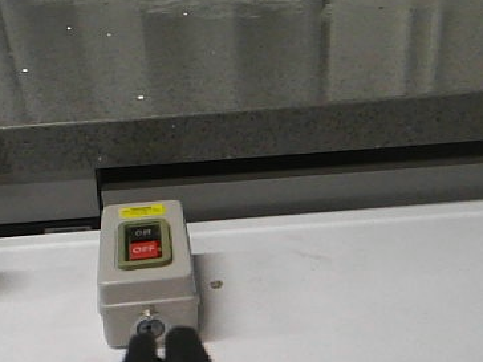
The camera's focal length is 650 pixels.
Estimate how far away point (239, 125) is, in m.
0.486
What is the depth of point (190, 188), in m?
0.528
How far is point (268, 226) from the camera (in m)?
0.519
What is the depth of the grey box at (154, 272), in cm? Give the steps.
True size ~ 5.7 cm
Edges: (97, 278), (194, 268)
Size in the image = sqrt((194 - 97)**2 + (278 - 268)**2) = 98 px
Distance from the camera = focal length * true size / size in the image = 650 * 5.7 / 98 = 37.8 cm
